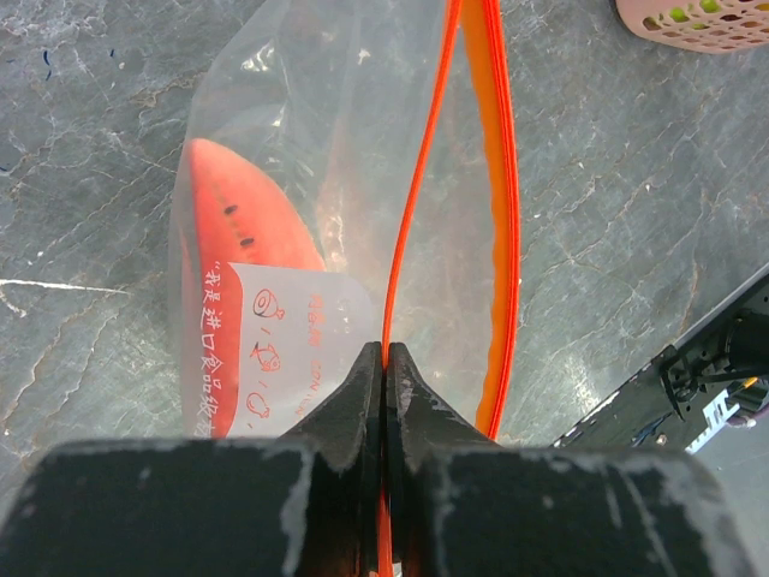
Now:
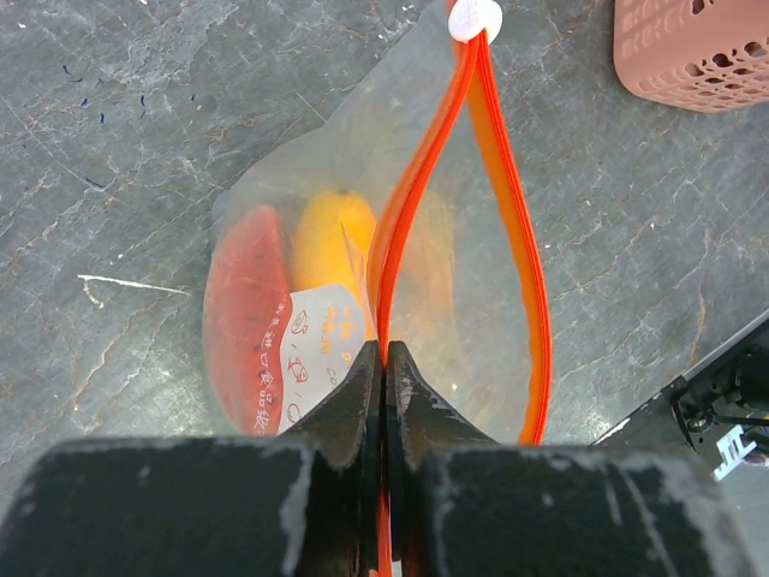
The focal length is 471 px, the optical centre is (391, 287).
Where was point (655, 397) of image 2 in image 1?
[644, 368]
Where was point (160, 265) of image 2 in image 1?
[92, 261]
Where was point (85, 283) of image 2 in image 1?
[1, 288]
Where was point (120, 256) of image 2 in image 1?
[40, 254]
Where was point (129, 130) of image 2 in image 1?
[32, 96]
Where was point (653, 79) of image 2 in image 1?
[659, 17]
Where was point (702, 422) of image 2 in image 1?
[690, 390]
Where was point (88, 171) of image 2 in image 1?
out of view
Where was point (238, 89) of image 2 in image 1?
[169, 41]
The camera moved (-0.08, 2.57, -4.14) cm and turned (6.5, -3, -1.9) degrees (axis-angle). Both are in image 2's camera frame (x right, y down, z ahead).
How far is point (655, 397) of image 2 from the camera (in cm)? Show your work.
In image 1: (644, 368)
Lens distortion: small
With the camera's turn undone = (644, 368) rotated by (-6.5, 3, 1.9) degrees = (681, 437)
Shift in y = 437 − 397 = 40 px
Pixels from centre = 437 − 287 = 150 px
Depth = (focal length × move down − pixels from centre × move ahead) / shift = (471 × 2.57 − 150 × (-4.14)) / 40 = (1210.47 − (-621)) / 40 = 1831.47 / 40 = 45.8 cm
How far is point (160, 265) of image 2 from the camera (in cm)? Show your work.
In image 1: (92, 261)
Lens distortion: small
With the camera's turn undone = (92, 261) rotated by (-6.5, 3, 1.9) degrees = (126, 305)
Shift in y = 305 − 265 = 40 px
Pixels from centre = 305 − 287 = 18 px
Depth = (focal length × move down − pixels from centre × move ahead) / shift = (471 × 2.57 − 18 × (-4.14)) / 40 = (1210.47 − (-74.52)) / 40 = 1284.99 / 40 = 32.1 cm
